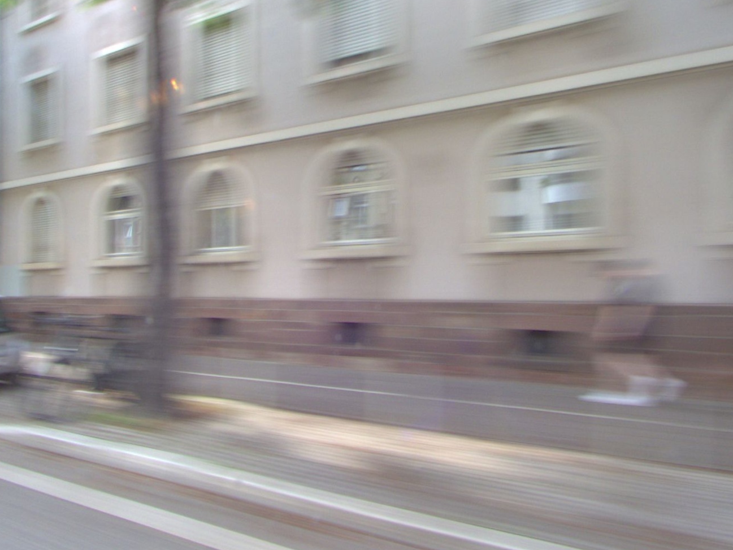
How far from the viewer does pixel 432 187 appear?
889 cm

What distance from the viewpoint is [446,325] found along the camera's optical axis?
867 cm

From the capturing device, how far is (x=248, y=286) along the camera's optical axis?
1061 centimetres

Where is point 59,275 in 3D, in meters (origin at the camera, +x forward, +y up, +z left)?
(13.44, 0.01, 7.75)

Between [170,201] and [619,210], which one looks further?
[619,210]

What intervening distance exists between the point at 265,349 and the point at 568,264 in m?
5.38

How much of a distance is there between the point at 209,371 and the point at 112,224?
5.59 meters

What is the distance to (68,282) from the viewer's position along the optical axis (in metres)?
13.2

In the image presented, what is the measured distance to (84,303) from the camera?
505 inches

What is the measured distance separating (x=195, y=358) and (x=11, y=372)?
325cm

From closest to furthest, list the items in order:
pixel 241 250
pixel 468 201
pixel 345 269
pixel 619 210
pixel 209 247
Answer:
pixel 619 210 → pixel 468 201 → pixel 345 269 → pixel 241 250 → pixel 209 247

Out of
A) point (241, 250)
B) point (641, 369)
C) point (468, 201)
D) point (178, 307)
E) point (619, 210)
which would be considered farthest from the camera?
point (241, 250)

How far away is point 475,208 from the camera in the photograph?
857 cm

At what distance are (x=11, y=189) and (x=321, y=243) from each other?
10189 millimetres

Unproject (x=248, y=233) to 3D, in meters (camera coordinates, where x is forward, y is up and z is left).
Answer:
(10.58, 0.77, 2.29)

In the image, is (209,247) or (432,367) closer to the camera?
(432,367)

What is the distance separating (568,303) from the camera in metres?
7.92

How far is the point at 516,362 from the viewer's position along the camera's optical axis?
818 centimetres

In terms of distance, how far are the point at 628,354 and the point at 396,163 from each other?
441 centimetres

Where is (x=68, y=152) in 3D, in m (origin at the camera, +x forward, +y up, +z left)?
(13.31, 2.94, 7.44)

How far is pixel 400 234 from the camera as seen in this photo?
9123 millimetres

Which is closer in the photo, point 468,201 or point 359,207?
point 468,201

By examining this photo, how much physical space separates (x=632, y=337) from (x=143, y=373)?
5.52m
